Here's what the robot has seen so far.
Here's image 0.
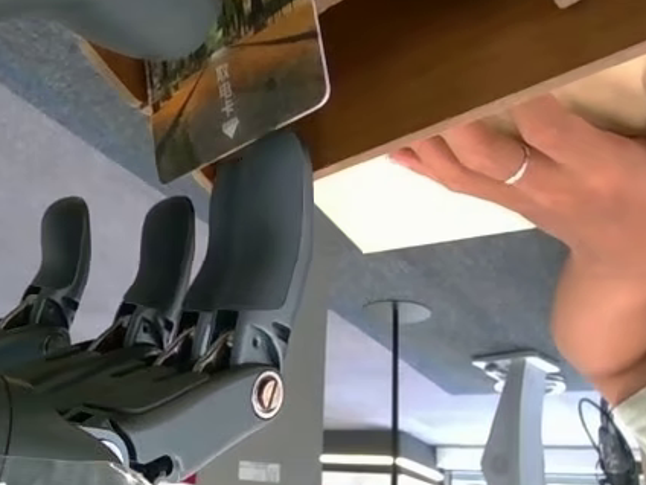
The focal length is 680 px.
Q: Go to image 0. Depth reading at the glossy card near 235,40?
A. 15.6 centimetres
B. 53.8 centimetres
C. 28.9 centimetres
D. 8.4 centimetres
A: A
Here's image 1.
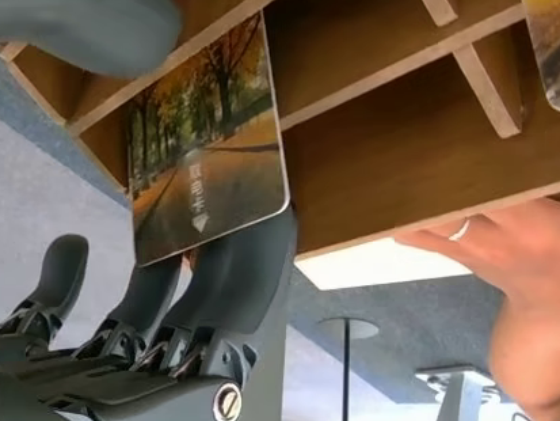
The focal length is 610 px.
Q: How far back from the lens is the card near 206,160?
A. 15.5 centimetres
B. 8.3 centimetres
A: A
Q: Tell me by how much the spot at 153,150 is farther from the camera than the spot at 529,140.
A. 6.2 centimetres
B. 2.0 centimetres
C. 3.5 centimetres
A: C
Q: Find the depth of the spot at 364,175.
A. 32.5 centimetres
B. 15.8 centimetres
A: B
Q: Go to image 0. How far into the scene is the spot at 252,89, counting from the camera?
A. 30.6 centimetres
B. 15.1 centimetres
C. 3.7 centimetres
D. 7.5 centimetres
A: B
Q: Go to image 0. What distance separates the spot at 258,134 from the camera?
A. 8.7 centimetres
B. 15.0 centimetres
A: B
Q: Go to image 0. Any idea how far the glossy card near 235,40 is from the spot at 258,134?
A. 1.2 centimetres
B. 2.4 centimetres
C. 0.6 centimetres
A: B
